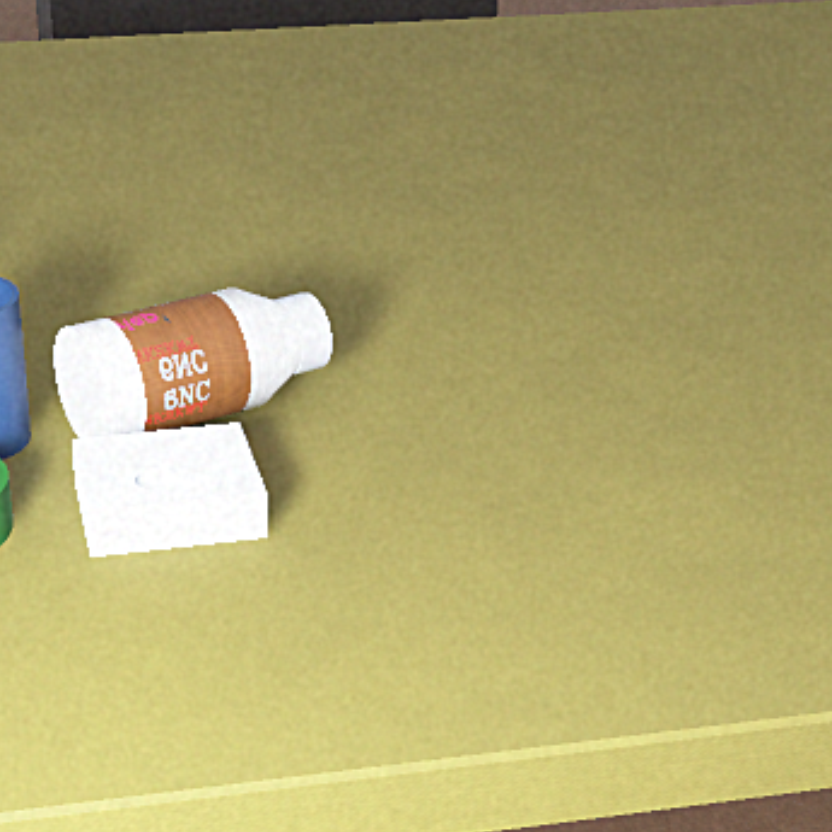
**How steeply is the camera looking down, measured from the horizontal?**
28°

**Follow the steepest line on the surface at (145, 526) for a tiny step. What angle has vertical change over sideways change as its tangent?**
90°

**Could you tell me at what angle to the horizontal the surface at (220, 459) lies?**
0°

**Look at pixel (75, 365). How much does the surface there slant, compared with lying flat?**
90°

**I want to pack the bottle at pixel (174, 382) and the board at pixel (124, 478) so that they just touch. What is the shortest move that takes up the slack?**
0.2 inches

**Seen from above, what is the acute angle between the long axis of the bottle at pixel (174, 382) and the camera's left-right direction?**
35°

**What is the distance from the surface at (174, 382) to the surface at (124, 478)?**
2.1 inches

